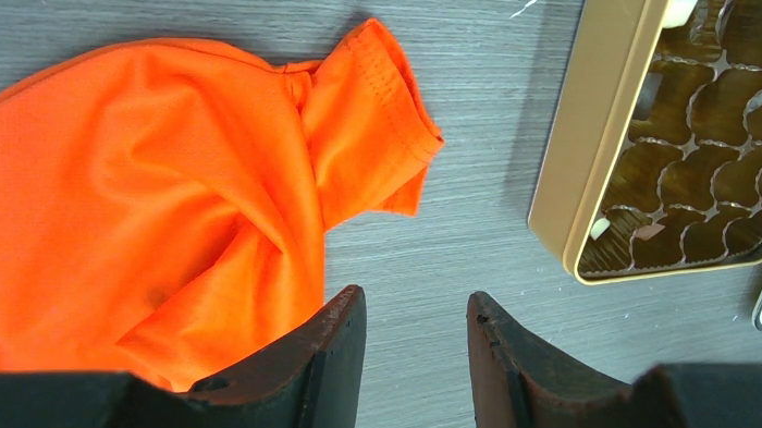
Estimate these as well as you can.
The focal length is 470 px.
How far is the orange cloth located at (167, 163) from my fingertips? No need to be exact.
Answer:
13 cm
